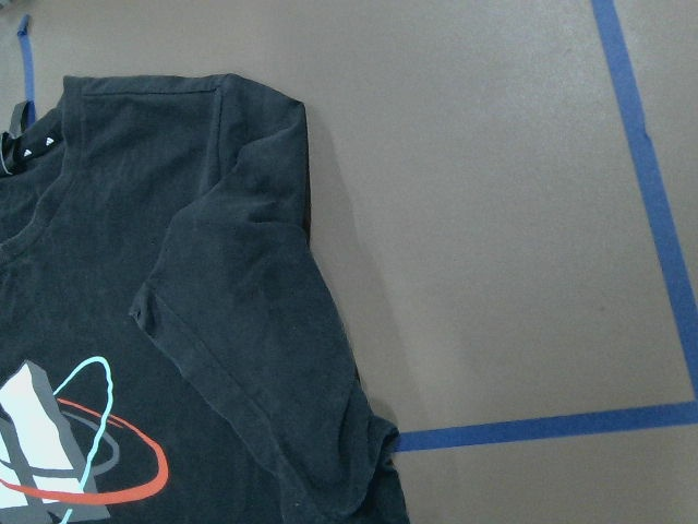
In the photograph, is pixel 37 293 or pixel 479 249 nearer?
pixel 479 249

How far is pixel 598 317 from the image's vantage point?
9.63 inches

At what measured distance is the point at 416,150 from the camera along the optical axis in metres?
0.285

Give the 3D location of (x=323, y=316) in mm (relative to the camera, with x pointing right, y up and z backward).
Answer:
(-15, -30, -271)

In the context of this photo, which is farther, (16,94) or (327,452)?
(16,94)

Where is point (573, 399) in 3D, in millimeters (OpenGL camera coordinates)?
(108, -67, -244)

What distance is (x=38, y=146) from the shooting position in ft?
1.248

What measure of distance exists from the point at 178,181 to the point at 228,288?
3.52 inches

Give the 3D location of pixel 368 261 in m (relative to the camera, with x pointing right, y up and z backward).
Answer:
(0.010, -0.001, -0.286)

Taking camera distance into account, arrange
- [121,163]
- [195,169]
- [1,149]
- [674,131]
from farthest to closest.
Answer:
[1,149] > [121,163] > [195,169] > [674,131]

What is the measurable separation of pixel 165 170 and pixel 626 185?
10.89 inches

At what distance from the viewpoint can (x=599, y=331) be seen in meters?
0.244

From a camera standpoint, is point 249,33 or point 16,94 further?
point 16,94

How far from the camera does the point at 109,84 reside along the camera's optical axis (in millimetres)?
358

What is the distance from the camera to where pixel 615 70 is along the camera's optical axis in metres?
0.254

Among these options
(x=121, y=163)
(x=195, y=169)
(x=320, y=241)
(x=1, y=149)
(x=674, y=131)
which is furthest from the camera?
(x=1, y=149)

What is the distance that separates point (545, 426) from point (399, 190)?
14.4 centimetres

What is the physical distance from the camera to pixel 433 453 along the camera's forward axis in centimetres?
26.2

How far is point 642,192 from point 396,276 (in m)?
0.129

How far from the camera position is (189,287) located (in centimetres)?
31.3

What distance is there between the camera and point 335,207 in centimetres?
29.7

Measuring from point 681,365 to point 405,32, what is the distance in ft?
0.746

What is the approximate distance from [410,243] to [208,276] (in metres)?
0.122
